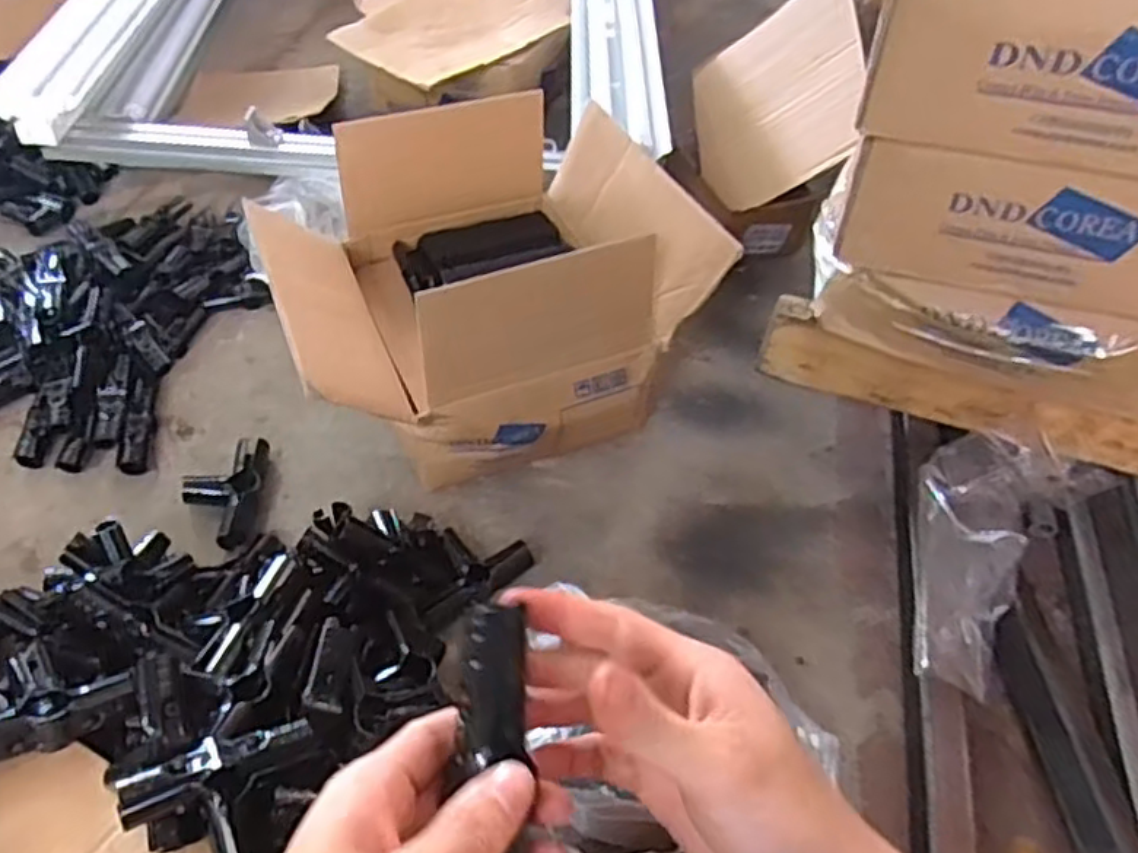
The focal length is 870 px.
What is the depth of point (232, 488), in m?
0.94
